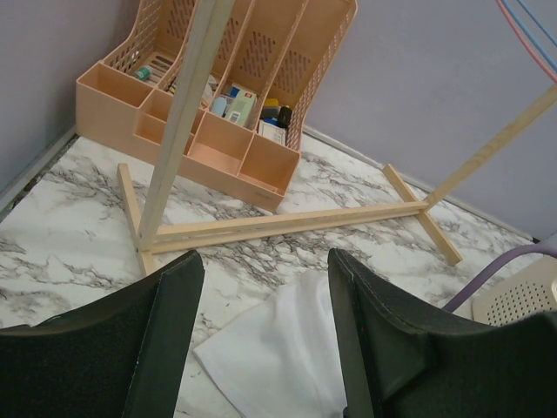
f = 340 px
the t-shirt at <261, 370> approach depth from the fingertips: 3.4cm
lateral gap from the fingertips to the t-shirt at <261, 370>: left by 1.6cm
